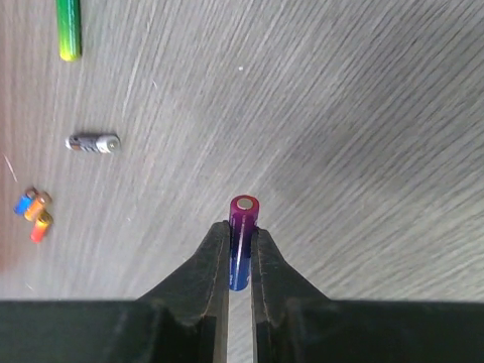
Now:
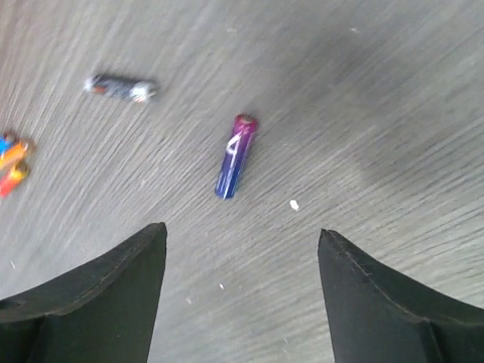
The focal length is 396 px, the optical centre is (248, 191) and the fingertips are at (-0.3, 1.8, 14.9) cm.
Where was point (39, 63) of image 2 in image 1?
[37, 130]
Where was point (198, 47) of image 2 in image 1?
[135, 101]
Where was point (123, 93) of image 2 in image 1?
[92, 147]
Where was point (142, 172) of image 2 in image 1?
[126, 211]
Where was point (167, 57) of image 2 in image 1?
[118, 113]
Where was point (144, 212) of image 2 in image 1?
[137, 245]
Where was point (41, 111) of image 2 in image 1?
[48, 168]
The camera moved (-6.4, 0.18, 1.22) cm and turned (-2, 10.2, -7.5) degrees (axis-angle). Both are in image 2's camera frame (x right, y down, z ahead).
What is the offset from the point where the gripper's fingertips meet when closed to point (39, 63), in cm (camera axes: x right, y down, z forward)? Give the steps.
Same point in image 1: (37, 130)
Lens distortion: small
Without the rotation = (37, 130) rotated by (2, -10.2, 7.5) degrees = (-54, 72)
Disparity in x = -54 − 39 = -93 px
Pixels from centre = -54 − 248 = -302 px
Depth = (focal length × move right − pixels from centre × move ahead) ÷ disparity = (396 × (-6.4) − (-302) × 1.22) ÷ (-93) = (-2534.4 − (-368.44)) ÷ (-93) = -2165.96 ÷ (-93) = 23.3 cm
Right of the camera ≈ -12.5 cm
Down from the camera ≈ -7.6 cm
From the fingertips = (right, down, depth) − fingertips = (-12.5, -7.6, 23.3) − (-0.3, 1.8, 14.9) = (-12.2, -9.4, 8.4) cm
Between the fingers? no
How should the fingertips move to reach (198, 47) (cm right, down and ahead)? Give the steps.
Same point in image 1: (135, 101)
Lens distortion: small
Without the rotation = (135, 101) rotated by (2, -10.2, 7.5) degrees = (68, 60)
Disparity in x = 68 − 198 = -130 px
Pixels from centre = 68 − 248 = -180 px
Depth = (focal length × move right − pixels from centre × move ahead) ÷ disparity = (396 × (-6.4) − (-180) × 1.22) ÷ (-130) = (-2534.4 − (-219.6)) ÷ (-130) = -2314.8 ÷ (-130) = 17.8 cm
Right of the camera = (x − centre x) × depth ÷ focal length = (198 − 248) × 17.8 ÷ 396 = -2.2 cm
Down from the camera = (y − centre y) × depth ÷ focal length = (47 − 191) × 17.8 ÷ 396 = -6.5 cm
From the fingertips = (right, down, depth) − fingertips = (-2.2, -6.5, 17.8) − (-0.3, 1.8, 14.9) = (-1.9, -8.3, 2.9) cm
Between the fingers? no
